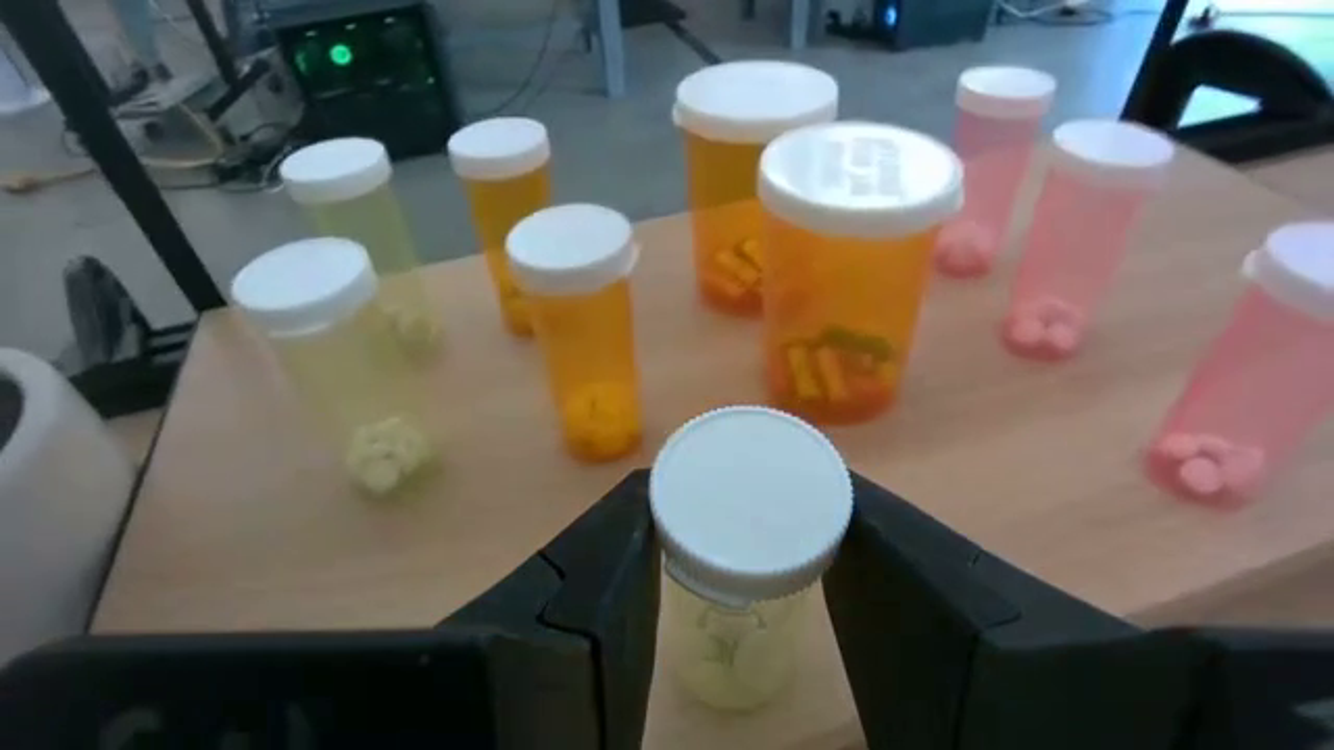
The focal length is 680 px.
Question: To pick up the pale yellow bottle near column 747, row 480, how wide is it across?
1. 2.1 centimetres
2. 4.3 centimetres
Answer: 1. 2.1 centimetres

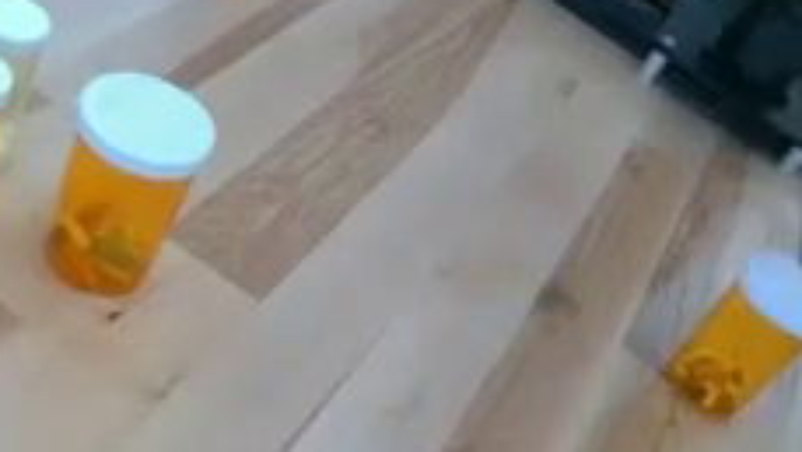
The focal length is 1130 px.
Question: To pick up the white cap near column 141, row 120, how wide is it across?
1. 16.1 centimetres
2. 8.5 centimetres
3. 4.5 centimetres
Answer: 3. 4.5 centimetres

